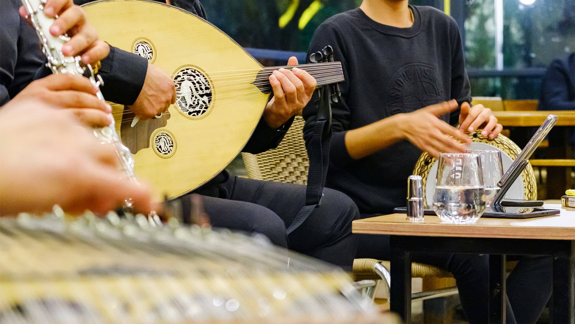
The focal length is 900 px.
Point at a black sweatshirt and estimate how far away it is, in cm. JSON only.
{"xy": [387, 93], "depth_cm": 227.2}
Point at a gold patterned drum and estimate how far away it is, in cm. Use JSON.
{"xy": [481, 143], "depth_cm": 204.7}
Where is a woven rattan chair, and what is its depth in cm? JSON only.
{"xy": [296, 172], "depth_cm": 257.6}
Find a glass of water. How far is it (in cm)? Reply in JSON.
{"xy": [459, 188], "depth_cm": 165.5}
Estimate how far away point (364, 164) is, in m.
2.25
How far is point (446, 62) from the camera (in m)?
2.42
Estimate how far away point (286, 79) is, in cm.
190.9
